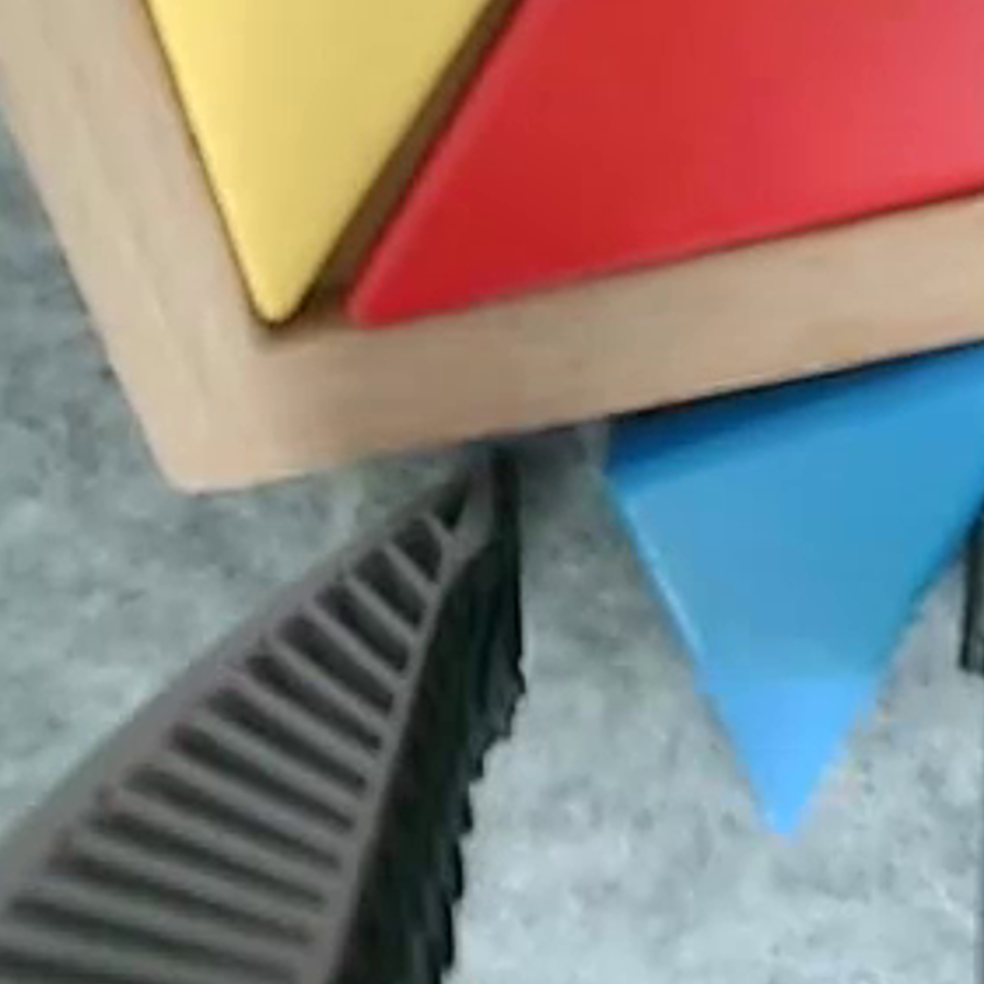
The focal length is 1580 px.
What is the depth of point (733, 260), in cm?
10.5
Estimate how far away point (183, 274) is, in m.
0.104
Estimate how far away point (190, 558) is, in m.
0.124
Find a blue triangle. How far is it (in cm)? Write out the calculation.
Pixel: (800, 513)
Edges: (654, 414), (931, 579)
Span in pixels = √((931 − 654)² + (579 − 414)²) = 322 px
Actual span ≈ 2.4 cm
Distance = focal length × actual span / span in pixels = 1580 × 2.4 / 322 = 11.8 cm
